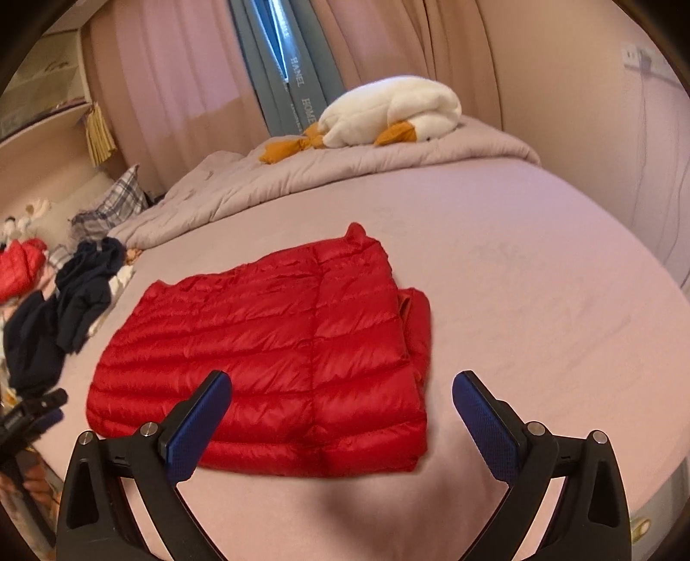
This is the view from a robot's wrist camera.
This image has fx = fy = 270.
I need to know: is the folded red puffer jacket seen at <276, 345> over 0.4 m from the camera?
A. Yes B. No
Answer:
B
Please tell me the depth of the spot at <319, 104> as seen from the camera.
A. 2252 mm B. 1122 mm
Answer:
B
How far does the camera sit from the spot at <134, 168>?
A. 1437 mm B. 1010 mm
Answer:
B
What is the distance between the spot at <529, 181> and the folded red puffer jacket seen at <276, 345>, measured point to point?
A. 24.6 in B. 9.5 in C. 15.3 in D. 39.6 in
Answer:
A
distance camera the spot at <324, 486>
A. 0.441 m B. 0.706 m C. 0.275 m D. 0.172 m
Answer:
D
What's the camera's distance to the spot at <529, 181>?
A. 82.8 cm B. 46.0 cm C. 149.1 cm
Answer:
B
